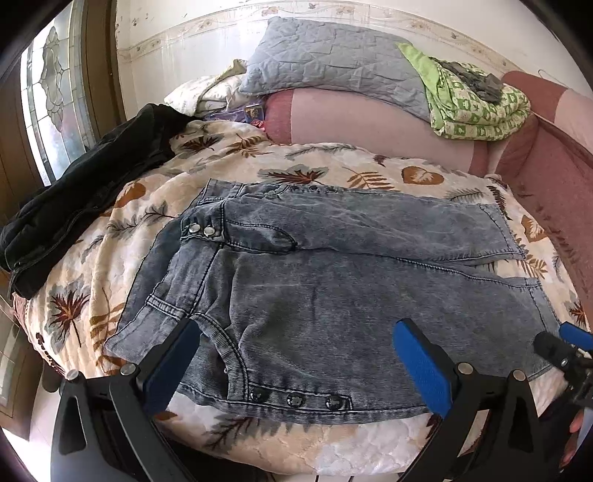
<question>Is the distance from the camera to the surface at (401, 413) greater than the distance to the pants at (334, 297)? Return a boolean.</question>
<answer>false</answer>
<question>Give an estimate of the distance between the pants at (334, 297) and the leaf-print quilt at (334, 441). A rough figure will do.</question>
<answer>It's about 15 centimetres.</answer>
<question>depth of the leaf-print quilt at (334, 441)
A rough figure will do.</question>
<answer>14 centimetres, roughly.</answer>
<question>Who's closer to the camera, the surface at (159, 306) or the surface at (232, 244)?</question>
<answer>The nearer one is the surface at (159, 306).</answer>
<question>Which one is more distant from the lens: the surface at (106, 264) or the surface at (363, 139)?</question>
<answer>The surface at (363, 139), I'd say.</answer>
<question>Looking at this photo, is the surface at (116, 162) or the surface at (232, 118) farther from where the picture was taken?</question>
<answer>The surface at (232, 118) is farther.</answer>
<question>If you stretched a string from the surface at (363, 139) straight to the surface at (232, 244), how long would it be? A rough figure will do.</question>
<answer>Around 54 centimetres.</answer>
